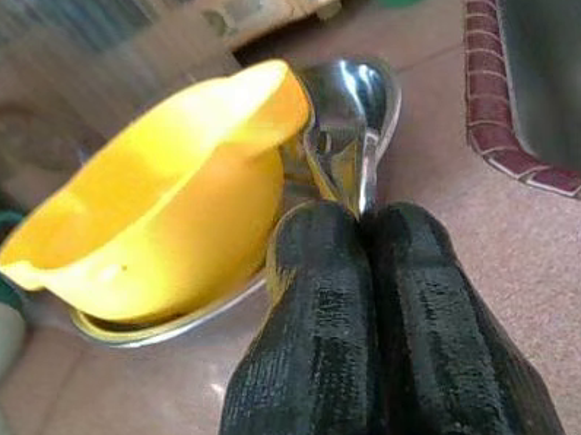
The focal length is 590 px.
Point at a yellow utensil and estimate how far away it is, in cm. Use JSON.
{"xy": [159, 226], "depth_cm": 18.6}
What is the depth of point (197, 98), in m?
0.251
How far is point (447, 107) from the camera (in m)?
0.241
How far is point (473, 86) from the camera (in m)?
0.241
